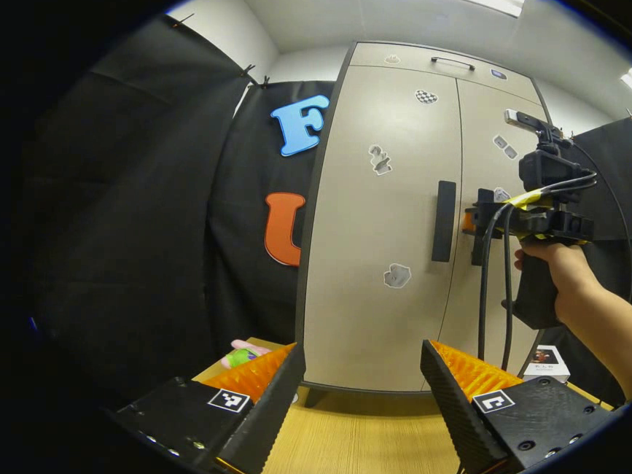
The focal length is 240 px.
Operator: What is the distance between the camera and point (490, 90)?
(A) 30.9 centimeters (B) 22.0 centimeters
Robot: A
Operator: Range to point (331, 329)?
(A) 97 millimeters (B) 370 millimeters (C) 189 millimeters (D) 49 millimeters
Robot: B
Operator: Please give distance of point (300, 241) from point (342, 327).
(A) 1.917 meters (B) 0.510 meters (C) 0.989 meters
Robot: B
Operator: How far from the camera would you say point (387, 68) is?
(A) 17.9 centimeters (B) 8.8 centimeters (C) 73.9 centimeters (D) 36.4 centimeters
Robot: D
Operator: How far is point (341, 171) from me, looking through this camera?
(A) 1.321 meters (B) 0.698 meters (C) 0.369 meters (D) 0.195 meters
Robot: C
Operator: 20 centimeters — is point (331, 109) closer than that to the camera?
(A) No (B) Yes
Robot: A
